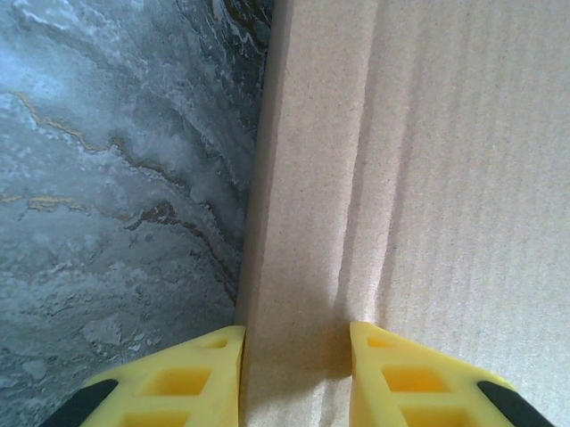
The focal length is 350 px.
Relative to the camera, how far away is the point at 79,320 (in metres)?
0.09

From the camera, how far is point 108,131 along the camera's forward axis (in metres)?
0.09

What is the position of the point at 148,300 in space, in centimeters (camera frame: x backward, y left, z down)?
(-10.0, 3.9, 2.5)

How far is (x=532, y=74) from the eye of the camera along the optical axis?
0.12 m

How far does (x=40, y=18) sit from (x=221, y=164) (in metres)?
0.06

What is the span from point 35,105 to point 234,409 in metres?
0.07

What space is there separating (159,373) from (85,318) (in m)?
0.03

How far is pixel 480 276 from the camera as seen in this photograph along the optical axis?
0.12 meters

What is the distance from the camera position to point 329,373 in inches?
3.66

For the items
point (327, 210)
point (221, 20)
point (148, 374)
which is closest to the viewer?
point (148, 374)

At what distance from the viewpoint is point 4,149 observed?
0.230 feet

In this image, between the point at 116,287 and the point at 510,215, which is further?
the point at 510,215

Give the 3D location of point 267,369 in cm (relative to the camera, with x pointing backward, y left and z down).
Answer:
(-8.5, 0.4, 3.8)

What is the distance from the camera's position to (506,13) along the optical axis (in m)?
0.12

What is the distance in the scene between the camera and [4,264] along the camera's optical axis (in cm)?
7.1

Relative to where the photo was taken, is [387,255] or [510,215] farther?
[510,215]

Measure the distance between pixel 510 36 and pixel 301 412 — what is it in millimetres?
136

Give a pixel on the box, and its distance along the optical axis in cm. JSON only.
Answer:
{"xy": [446, 178], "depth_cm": 11.0}
